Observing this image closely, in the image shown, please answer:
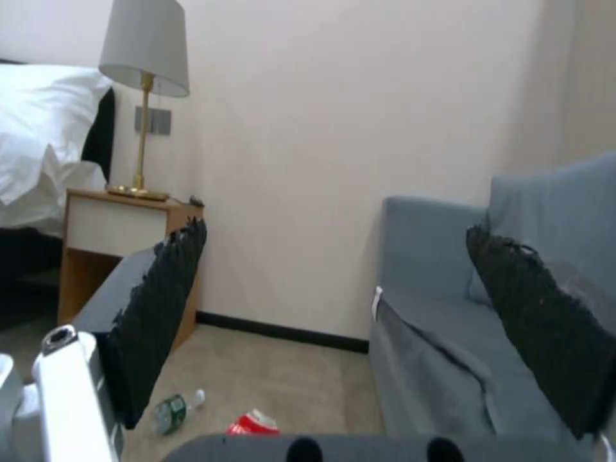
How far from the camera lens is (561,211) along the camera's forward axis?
38.36 inches

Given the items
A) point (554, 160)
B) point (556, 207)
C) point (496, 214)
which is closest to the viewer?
point (556, 207)

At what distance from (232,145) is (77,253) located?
0.718 metres

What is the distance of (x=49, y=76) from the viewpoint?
1.317 meters

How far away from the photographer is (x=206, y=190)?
4.990 ft

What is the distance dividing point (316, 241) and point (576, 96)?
1.217 meters

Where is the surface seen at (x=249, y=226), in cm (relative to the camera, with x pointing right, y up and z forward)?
(-28.7, 1.8, 151.6)

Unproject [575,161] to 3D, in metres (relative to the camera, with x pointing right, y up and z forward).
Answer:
(1.124, 0.223, 1.307)

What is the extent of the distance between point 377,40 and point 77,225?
1.379 meters

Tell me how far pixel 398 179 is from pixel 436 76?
1.303ft

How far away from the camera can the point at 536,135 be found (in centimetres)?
142.8

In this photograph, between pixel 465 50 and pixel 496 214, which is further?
pixel 465 50

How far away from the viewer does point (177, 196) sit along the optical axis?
1.525 m

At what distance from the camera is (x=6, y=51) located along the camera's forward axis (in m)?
1.530

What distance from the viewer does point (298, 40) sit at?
1475 mm

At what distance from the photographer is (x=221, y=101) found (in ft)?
4.951

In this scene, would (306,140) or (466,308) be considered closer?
(466,308)

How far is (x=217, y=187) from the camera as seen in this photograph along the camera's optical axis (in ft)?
4.984

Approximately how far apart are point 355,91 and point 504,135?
703 mm

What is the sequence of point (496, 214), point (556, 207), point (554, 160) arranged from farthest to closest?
point (554, 160) > point (496, 214) > point (556, 207)

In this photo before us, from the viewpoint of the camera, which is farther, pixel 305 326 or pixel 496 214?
pixel 305 326

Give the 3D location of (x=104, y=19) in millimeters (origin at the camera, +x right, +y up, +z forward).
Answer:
(-993, 773, 1501)

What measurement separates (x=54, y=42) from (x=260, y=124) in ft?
3.467
